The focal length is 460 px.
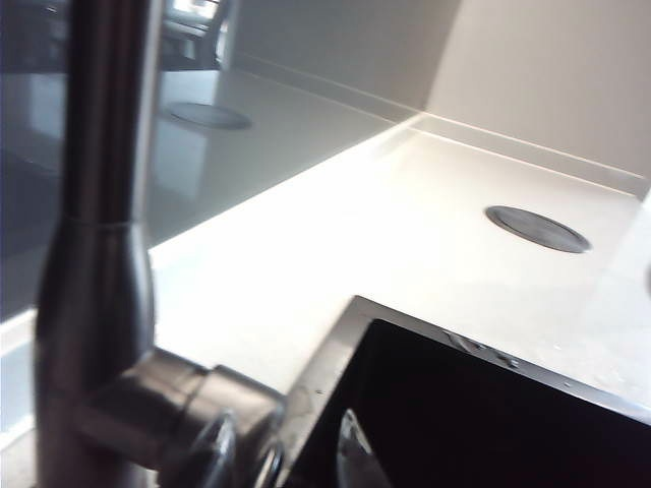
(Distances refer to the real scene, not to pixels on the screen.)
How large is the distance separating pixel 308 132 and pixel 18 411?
381 mm

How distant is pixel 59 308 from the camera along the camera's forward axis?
15.0 cm

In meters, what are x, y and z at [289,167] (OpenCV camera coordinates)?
(-0.049, -0.085, 0.502)

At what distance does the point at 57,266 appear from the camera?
5.82 inches

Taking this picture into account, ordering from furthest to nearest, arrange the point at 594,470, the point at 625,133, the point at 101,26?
the point at 625,133, the point at 594,470, the point at 101,26

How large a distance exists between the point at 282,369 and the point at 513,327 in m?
0.239

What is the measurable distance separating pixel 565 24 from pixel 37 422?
1124 mm

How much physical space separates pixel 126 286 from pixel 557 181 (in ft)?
3.475

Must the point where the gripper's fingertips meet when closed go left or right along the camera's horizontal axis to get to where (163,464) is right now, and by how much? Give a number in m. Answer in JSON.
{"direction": "left", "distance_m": 0.048}

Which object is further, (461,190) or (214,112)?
(461,190)

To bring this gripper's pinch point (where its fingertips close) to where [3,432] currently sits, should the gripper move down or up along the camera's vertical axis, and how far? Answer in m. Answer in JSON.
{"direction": "down", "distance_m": 0.050}

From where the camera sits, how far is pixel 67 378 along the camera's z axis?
15.8cm

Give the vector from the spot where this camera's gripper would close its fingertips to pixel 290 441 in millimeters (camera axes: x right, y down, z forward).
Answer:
(-15, 71, 162)

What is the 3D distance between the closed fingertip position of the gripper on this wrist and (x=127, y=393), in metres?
0.091

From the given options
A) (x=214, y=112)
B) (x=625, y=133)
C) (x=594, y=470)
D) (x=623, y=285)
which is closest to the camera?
(x=214, y=112)

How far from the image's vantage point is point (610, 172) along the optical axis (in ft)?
3.417

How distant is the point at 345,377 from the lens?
32.9 cm

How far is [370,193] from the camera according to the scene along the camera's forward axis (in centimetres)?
69.2

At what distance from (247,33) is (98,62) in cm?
23.4

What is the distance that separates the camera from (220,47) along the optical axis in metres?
0.311

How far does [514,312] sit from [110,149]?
42.0 centimetres

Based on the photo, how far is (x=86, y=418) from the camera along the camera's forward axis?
16.1cm

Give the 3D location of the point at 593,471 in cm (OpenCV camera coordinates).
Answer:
(20.7, 18.1, 36.9)

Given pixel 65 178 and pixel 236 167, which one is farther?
pixel 236 167

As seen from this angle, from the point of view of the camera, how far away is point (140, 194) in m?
0.149

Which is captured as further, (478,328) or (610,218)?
(610,218)

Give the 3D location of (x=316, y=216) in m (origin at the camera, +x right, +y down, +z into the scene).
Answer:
(-0.021, -0.036, 0.563)
